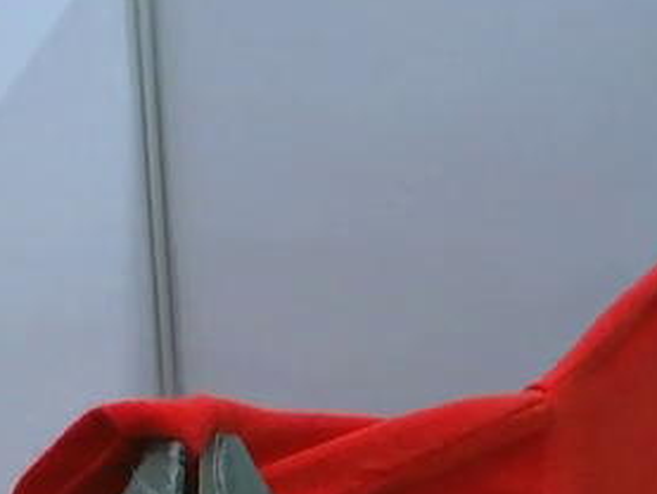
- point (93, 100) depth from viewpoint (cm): 117.3
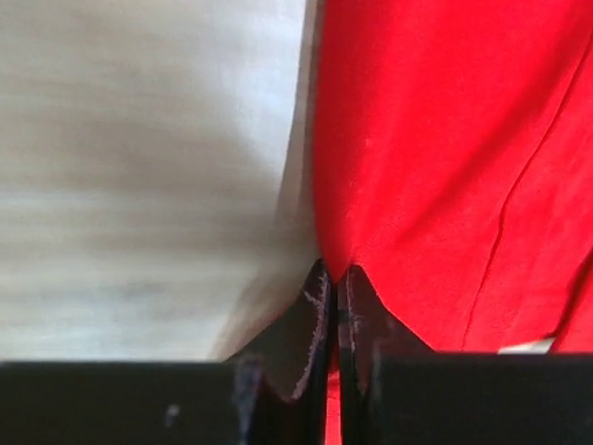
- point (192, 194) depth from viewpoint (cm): 12.5
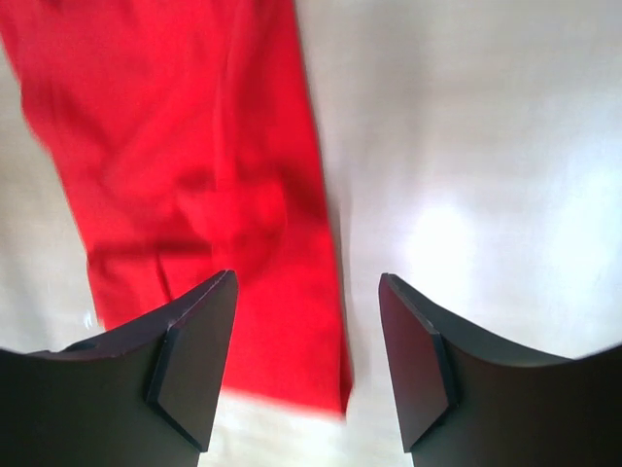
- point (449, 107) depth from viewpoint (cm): 21.1
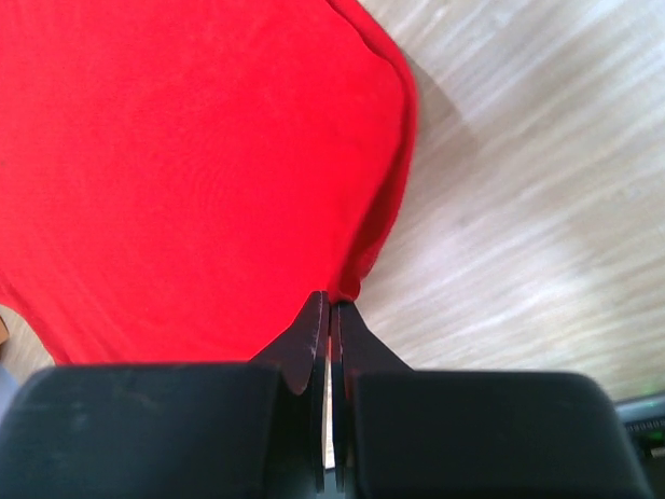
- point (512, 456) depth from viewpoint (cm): 3.0
